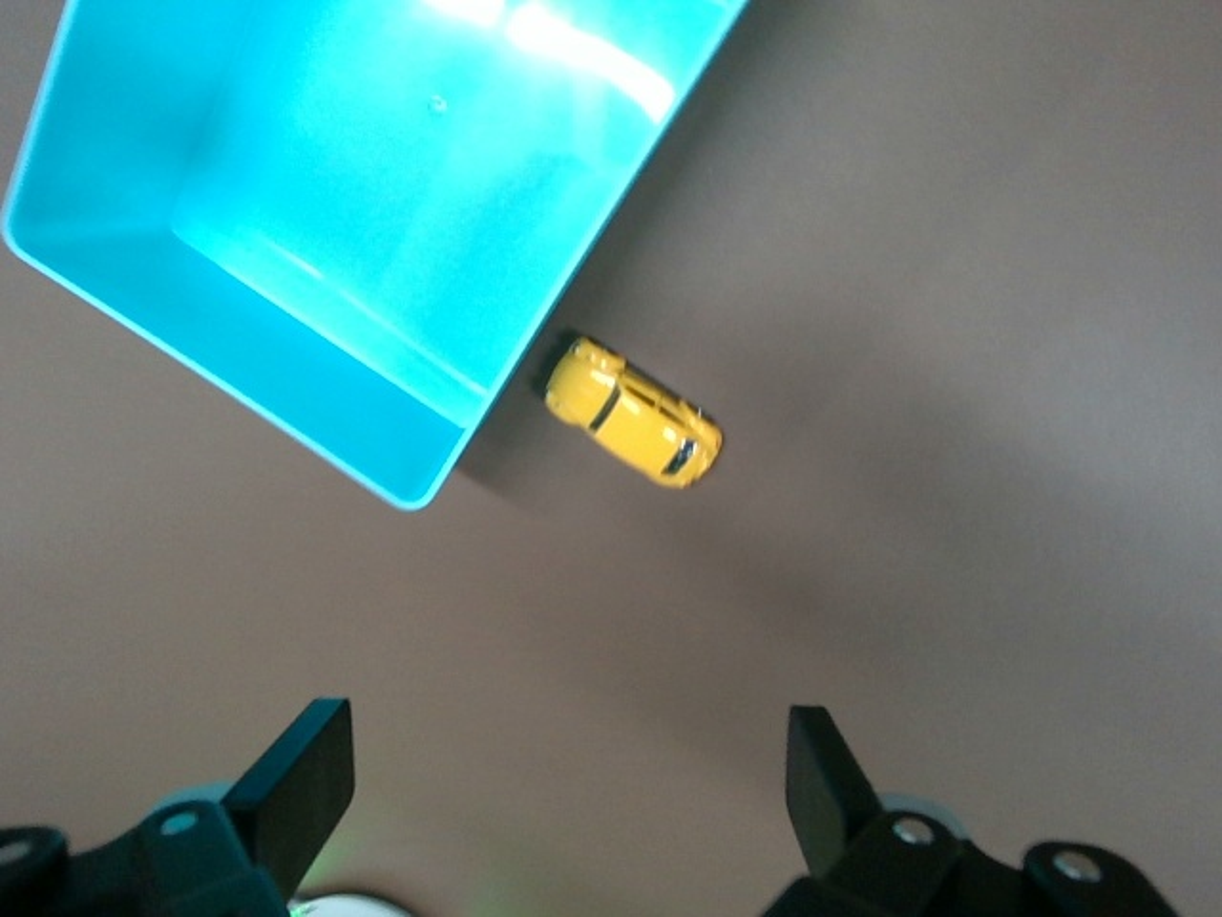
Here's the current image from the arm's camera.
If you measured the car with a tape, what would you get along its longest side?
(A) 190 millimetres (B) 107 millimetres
B
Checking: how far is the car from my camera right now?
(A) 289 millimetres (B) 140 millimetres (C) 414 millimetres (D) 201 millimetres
C
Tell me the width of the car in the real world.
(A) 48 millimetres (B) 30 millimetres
A
